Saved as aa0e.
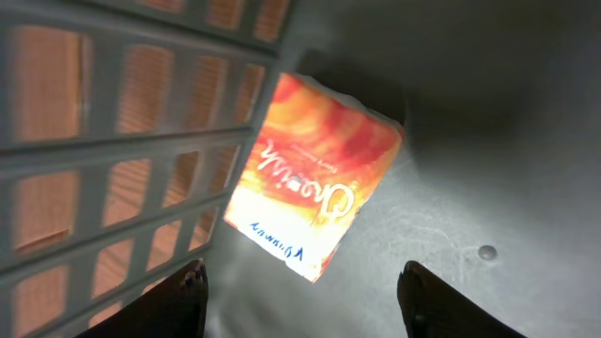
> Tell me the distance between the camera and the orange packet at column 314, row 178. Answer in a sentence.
The orange packet at column 314, row 178 sits 125 mm from the camera.
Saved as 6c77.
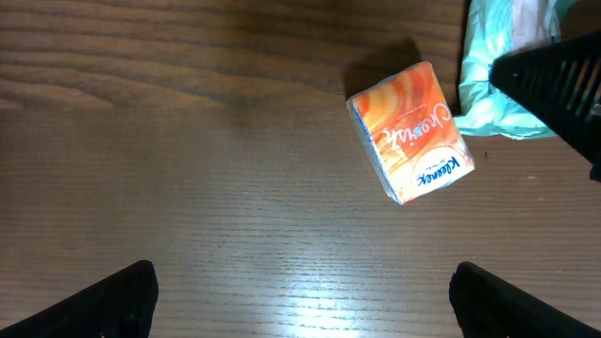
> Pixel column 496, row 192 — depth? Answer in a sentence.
In camera coordinates, pixel column 496, row 192 has a depth of 217 mm.
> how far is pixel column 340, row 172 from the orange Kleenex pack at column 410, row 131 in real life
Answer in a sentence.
Taking depth into account, the orange Kleenex pack at column 410, row 131 and pixel column 340, row 172 are 56 mm apart.
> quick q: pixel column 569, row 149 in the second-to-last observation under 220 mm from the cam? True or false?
True
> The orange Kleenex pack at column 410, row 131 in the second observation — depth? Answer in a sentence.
The distance between the camera and the orange Kleenex pack at column 410, row 131 in the second observation comes out to 179 mm.
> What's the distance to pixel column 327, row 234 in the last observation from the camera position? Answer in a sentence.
Pixel column 327, row 234 in the last observation appears at a camera distance of 220 mm.
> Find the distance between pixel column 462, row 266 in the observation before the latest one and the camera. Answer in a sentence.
The distance from the camera to pixel column 462, row 266 in the observation before the latest one is 130 mm.
